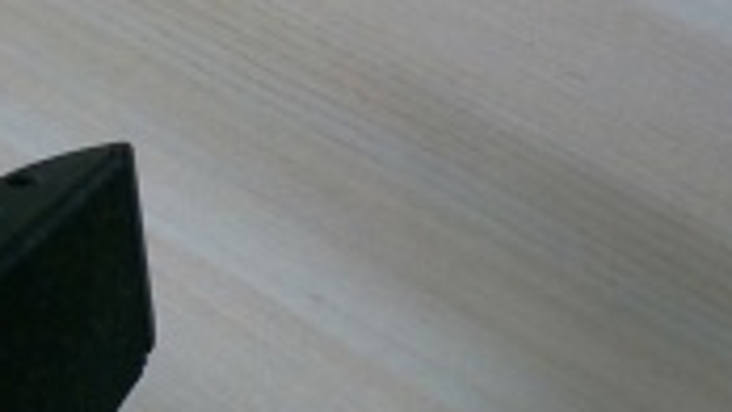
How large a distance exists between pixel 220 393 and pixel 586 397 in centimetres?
6.7

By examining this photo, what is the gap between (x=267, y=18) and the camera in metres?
0.180

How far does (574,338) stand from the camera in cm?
16.1

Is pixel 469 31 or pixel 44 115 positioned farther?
pixel 44 115

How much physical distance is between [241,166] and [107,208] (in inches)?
3.59

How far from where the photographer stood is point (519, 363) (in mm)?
163

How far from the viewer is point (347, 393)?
0.170 metres

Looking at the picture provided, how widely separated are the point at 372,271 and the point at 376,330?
0.42 inches

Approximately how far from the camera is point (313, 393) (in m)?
0.172

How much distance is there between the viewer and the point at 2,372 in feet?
0.244

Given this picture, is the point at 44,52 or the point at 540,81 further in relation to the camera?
the point at 44,52

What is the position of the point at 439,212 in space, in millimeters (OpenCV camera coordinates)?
(14, 1, 169)

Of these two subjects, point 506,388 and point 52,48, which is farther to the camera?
point 52,48

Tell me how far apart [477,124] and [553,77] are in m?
0.016

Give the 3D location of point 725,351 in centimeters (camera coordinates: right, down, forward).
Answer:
(6.2, 2.5, 15.4)

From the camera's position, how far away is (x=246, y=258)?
0.177 m

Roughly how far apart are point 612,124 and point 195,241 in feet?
0.266

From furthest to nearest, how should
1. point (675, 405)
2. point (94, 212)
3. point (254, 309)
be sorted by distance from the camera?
point (254, 309) > point (675, 405) > point (94, 212)

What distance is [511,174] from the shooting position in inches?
6.53

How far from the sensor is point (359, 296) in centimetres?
17.1

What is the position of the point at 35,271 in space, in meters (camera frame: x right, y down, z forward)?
(-0.026, 0.005, 0.078)

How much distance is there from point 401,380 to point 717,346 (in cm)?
5.6

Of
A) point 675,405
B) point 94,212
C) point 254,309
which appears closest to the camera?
point 94,212
